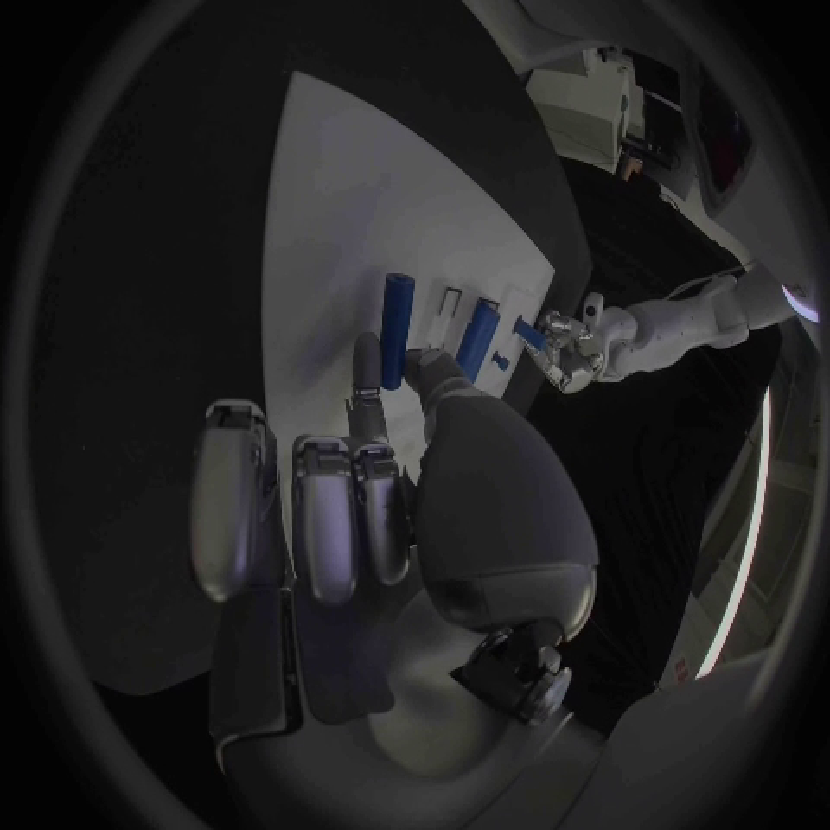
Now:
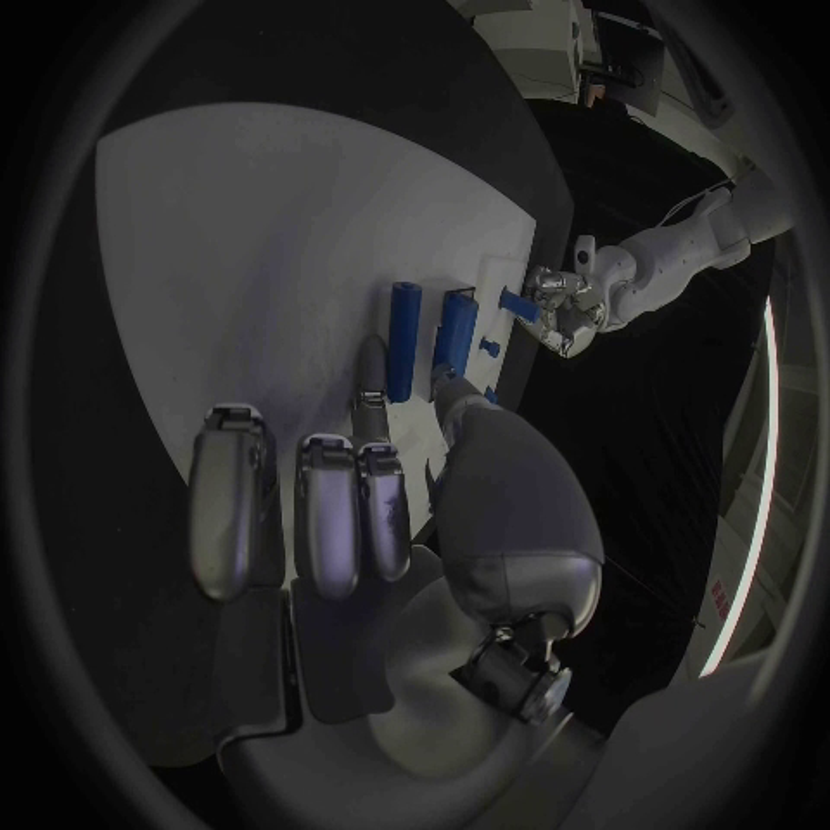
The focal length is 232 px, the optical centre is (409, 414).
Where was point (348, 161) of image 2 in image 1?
[435, 182]
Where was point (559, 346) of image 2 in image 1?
[558, 381]
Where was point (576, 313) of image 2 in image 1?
[577, 357]
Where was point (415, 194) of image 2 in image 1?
[470, 221]
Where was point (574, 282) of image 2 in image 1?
[579, 329]
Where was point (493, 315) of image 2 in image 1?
[507, 336]
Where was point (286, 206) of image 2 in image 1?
[393, 196]
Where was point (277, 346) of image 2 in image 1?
[361, 288]
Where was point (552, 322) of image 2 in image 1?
[555, 359]
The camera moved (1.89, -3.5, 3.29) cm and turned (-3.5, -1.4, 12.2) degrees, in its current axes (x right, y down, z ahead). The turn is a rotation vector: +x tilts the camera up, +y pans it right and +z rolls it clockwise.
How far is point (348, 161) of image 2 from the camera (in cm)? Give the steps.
Match in image 1: (435, 182)
Lens distortion: too large to triangulate
Depth ~ 7.3 cm
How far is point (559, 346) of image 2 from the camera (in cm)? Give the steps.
Match in image 1: (558, 381)
Lens distortion: too large to triangulate
Depth ~ 27.3 cm
